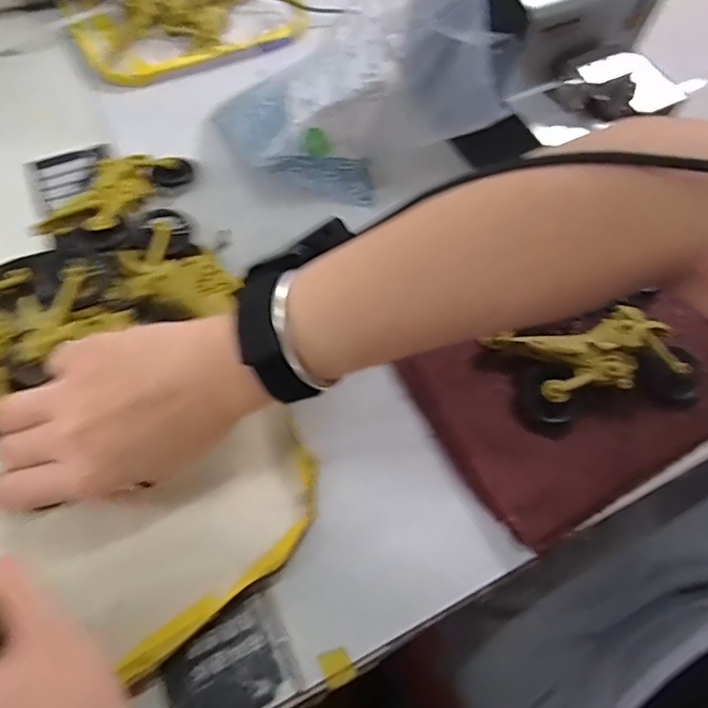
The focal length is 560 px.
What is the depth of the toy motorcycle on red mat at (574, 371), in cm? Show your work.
Edges: (515, 406), (692, 358)
True size ≈ 11.7 cm
Size in pixels = sqrt((692 - 515)^2 + (406 - 358)^2) = 183 px
Distance = focal length * true size / size in pixels = 560 * 11.7 / 183 = 35.8 cm
